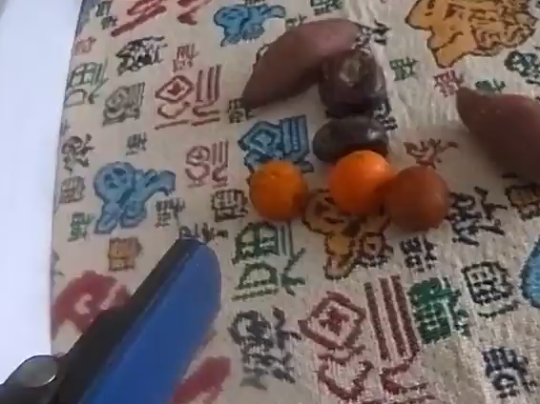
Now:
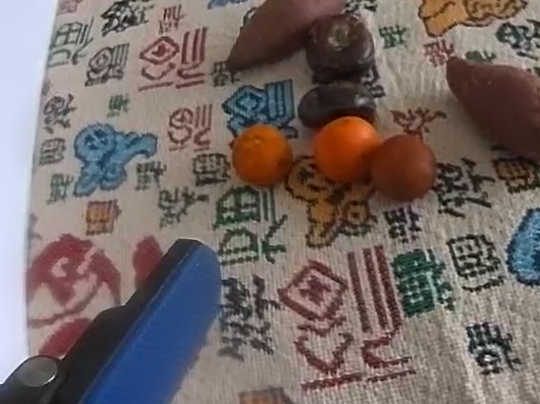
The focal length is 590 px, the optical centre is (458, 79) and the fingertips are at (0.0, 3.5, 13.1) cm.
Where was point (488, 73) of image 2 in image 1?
[497, 103]
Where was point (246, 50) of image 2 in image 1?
[260, 87]
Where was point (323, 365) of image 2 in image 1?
[344, 393]
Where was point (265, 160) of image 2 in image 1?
[282, 195]
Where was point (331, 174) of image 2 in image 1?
[347, 207]
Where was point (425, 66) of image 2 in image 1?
[436, 97]
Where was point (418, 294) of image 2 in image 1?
[435, 321]
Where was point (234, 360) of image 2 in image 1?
[256, 390]
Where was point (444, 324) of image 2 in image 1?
[461, 350]
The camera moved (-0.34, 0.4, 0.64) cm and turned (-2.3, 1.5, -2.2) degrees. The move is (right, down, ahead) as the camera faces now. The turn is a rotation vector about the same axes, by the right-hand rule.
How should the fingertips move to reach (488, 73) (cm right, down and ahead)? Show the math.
Match in image 1: (497, 103)
Lens distortion: small
Corrected for the turn = (497, 103) rotated by (2.3, -1.5, 2.2) degrees = (481, 80)
Disparity in x = 481 - 488 = -7 px, too small to triangulate
Estimated depth ≈ 30.9 cm
Right of the camera = (x - centre x) · depth / focal length = (488 - 458) · 30.9 / 590 = 1.6 cm
Down from the camera = (y - centre y) · depth / focal length = (73 - 79) · 30.9 / 590 = -0.3 cm
Offset = (right, down, depth) - fingertips = (1.6, -0.3, 30.9) - (0.0, 3.5, 13.1) = (1.6, -3.8, 17.8) cm
Between the fingers? no
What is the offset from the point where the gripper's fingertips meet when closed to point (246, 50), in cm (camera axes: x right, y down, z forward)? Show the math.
Match in image 1: (260, 87)
Lens distortion: small
Corrected for the turn = (260, 87) rotated by (2.3, -1.5, 2.2) degrees = (243, 55)
Disparity in y = 55 - 50 = 5 px, too small to triangulate
Estimated depth ≈ 34.8 cm
Right of the camera ≈ -13.1 cm
Down from the camera ≈ -1.8 cm
Offset = (right, down, depth) - fingertips = (-13.1, -1.8, 34.8) - (0.0, 3.5, 13.1) = (-13.1, -5.3, 21.7) cm
Between the fingers? no
